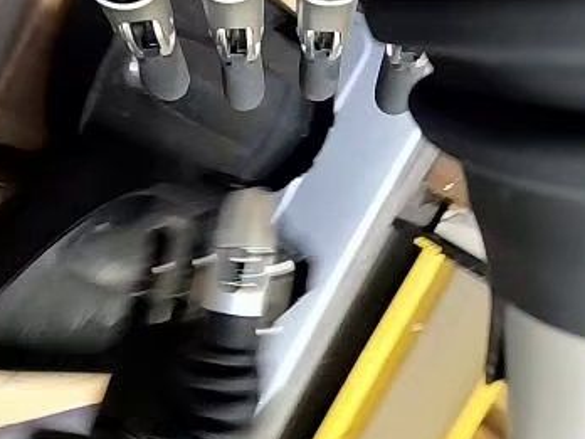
- Of the spot at pixel (224, 229) and the spot at pixel (246, 39), which lies nearer to the camera?
1. the spot at pixel (224, 229) 2. the spot at pixel (246, 39)
- 2
- Please tell me the depth of the spot at pixel (464, 15) as seen from the camera.
1. 2.2 cm 2. 8.1 cm 3. 5.3 cm 4. 3.4 cm
- 3
- Estimate how far the spot at pixel (224, 229) lies from the spot at pixel (464, 15) in the physical scene.
1. 8.4 cm 2. 14.6 cm
- 2
- The spot at pixel (258, 93) is how far from the camera?
1. 8.9 cm 2. 17.8 cm 3. 71.9 cm 4. 35.8 cm
- 2
